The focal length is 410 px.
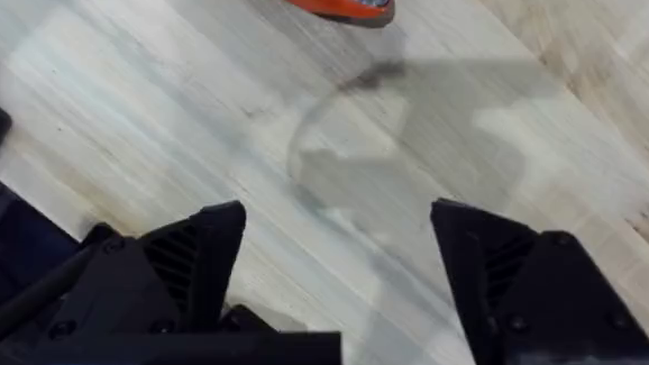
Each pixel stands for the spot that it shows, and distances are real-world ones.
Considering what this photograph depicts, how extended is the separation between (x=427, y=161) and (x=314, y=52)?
0.145 meters

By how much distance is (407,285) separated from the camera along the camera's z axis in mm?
427

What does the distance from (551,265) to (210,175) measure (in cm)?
35.2

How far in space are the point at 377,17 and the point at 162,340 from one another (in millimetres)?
324

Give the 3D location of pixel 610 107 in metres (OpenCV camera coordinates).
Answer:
(0.252, -0.066, 0.355)

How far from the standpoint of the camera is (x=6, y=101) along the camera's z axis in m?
0.421

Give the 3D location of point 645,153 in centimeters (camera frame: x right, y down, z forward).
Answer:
(28.9, -2.6, 36.2)

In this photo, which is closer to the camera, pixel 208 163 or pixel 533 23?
pixel 533 23

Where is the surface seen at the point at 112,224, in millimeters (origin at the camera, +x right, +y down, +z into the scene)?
(-227, 45, 447)

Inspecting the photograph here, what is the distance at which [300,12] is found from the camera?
1.198 ft

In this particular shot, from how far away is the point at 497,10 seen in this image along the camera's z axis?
1.132 ft

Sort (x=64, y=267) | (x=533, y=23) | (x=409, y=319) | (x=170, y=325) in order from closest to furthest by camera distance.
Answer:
1. (x=170, y=325)
2. (x=533, y=23)
3. (x=64, y=267)
4. (x=409, y=319)

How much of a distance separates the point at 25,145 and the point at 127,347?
43.1 centimetres

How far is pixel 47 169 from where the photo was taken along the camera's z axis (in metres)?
0.437

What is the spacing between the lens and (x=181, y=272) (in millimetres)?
142

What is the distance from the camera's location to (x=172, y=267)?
143 millimetres

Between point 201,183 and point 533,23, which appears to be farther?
point 201,183

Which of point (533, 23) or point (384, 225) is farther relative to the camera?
point (384, 225)

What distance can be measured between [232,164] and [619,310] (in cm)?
35.6

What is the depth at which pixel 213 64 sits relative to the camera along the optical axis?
387 mm

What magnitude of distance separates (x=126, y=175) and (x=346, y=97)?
0.790 ft

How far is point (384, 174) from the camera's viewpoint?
397 mm

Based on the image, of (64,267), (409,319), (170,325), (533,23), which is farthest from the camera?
(409,319)
